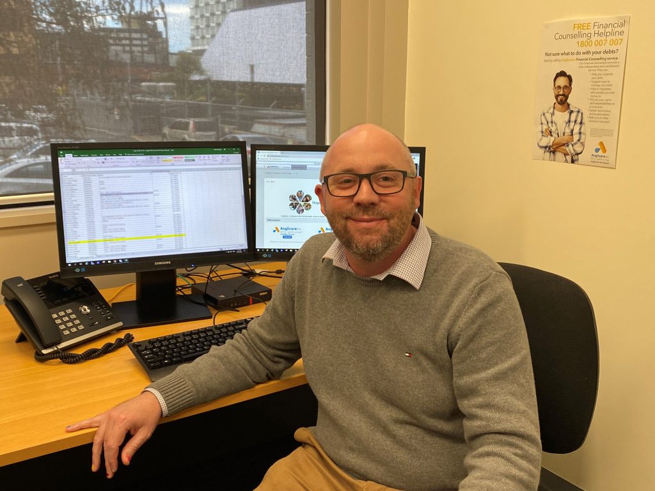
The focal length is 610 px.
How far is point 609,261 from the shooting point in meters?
1.71

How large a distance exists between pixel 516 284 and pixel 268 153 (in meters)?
0.92

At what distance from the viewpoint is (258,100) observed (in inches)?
98.2

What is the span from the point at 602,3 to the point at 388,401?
1.22 metres

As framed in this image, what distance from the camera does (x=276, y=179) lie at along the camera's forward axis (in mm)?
1988

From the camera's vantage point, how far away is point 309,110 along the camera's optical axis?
2605mm

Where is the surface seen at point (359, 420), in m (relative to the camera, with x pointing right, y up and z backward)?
(0.07, -0.38, -1.33)

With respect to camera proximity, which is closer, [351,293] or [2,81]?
[351,293]

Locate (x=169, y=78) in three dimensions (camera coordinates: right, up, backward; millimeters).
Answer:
(-590, 621, -2256)

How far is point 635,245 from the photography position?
163cm

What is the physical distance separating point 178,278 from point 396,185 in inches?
44.3

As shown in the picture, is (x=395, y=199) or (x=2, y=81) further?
(x=2, y=81)

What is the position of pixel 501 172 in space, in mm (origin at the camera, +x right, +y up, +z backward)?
(581, 245, -2025)

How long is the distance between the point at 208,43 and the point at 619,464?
2.00m

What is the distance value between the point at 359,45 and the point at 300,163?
2.44ft

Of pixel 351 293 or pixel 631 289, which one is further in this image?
pixel 631 289

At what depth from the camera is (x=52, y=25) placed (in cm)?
198

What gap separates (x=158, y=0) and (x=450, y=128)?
3.77ft

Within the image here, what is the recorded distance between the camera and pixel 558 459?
1914 millimetres

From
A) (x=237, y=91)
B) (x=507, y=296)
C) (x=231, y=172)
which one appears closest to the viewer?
(x=507, y=296)

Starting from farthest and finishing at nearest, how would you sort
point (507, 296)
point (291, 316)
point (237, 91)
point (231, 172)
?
point (237, 91) > point (231, 172) > point (291, 316) > point (507, 296)

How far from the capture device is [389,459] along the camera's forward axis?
128 cm

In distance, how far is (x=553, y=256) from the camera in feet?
6.15
